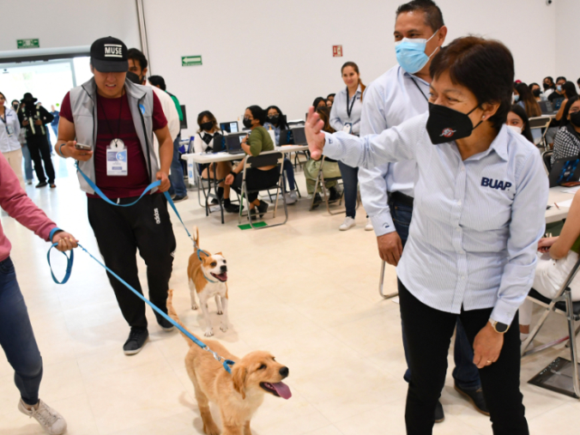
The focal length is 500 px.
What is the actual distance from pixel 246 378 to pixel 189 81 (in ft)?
32.3

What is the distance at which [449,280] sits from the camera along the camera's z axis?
53.1 inches

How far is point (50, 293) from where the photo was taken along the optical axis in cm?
417

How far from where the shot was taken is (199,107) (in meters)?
11.0

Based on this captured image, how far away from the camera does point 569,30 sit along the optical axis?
13.9m

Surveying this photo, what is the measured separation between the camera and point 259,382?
179 centimetres

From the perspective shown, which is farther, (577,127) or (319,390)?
(577,127)

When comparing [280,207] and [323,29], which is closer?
[280,207]

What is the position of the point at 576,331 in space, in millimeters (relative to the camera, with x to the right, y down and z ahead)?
(1471, 585, 2515)

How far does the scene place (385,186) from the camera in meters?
2.08

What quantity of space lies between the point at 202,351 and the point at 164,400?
56cm

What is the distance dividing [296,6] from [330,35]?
1.05 metres

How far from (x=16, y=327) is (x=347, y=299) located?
7.07 ft

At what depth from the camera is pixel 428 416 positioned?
1525mm

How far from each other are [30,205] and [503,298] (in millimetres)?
1787

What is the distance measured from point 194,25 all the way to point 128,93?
28.4 ft

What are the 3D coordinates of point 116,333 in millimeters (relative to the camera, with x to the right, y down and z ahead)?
(-1132, 757, 3335)

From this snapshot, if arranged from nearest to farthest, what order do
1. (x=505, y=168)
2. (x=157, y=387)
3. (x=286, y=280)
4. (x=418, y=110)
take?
(x=505, y=168) < (x=418, y=110) < (x=157, y=387) < (x=286, y=280)

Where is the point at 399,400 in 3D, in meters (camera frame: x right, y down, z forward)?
(0.51, 0.85, 2.32)

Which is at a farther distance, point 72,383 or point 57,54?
point 57,54

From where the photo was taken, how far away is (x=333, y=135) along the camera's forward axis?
147 centimetres

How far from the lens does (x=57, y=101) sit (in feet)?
45.0

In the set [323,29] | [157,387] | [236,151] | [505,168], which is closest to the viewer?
[505,168]
